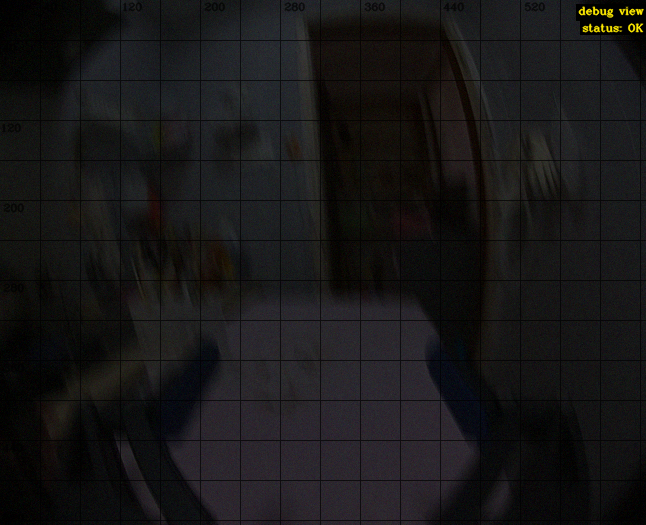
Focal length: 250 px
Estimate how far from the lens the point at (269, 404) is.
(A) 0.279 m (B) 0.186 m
A
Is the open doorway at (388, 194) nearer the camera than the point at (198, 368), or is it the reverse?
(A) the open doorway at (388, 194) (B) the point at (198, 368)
B
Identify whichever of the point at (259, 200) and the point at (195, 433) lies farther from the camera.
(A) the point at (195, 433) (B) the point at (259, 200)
B
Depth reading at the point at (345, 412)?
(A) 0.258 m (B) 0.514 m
A
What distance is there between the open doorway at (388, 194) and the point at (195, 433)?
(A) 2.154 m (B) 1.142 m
A
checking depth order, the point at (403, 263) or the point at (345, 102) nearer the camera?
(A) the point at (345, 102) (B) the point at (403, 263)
B
